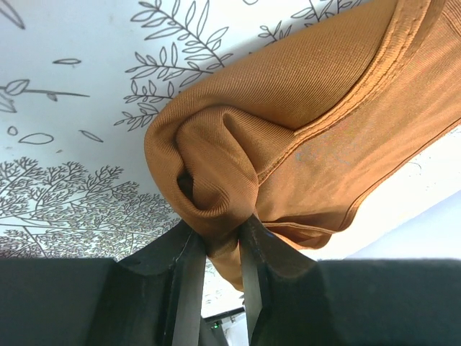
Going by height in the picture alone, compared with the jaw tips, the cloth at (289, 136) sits higher.
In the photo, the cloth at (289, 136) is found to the right of the gripper.
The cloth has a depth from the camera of 0.123 m.
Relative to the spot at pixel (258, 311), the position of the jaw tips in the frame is higher.
